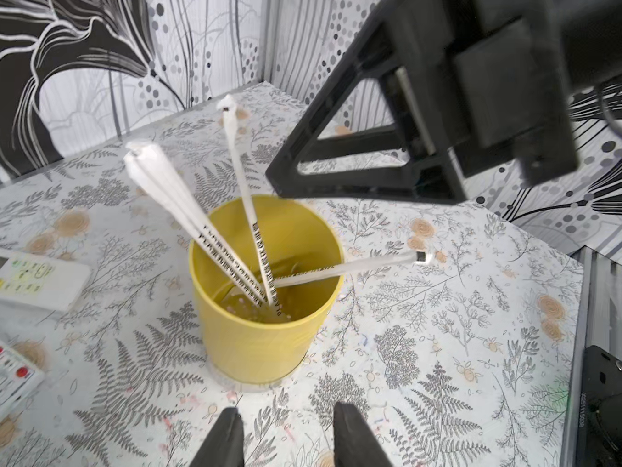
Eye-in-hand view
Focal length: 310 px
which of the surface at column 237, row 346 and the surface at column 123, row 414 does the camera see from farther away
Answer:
The surface at column 123, row 414.
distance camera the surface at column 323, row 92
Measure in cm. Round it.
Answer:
12cm.
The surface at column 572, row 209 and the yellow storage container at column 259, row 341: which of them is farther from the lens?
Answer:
The surface at column 572, row 209.
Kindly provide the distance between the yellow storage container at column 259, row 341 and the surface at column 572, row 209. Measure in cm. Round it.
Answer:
62cm.
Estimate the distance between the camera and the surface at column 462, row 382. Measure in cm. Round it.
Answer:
37cm.
